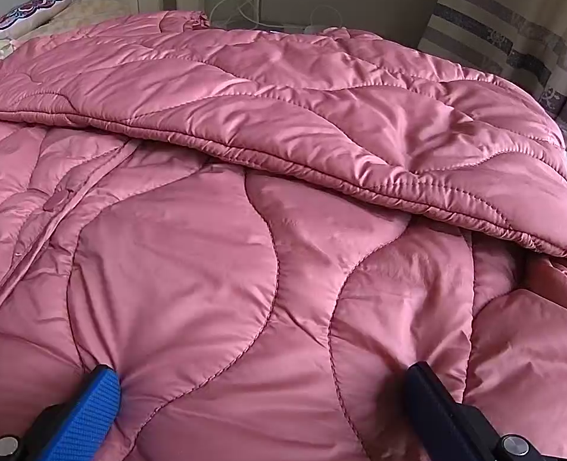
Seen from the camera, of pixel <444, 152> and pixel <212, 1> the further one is pixel <212, 1>.
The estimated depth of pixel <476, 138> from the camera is 17.1cm.
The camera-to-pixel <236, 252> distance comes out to 13.5cm.
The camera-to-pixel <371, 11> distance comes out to 95.3cm.
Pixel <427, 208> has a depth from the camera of 14.2cm.
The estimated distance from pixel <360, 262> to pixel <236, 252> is 4.7cm.
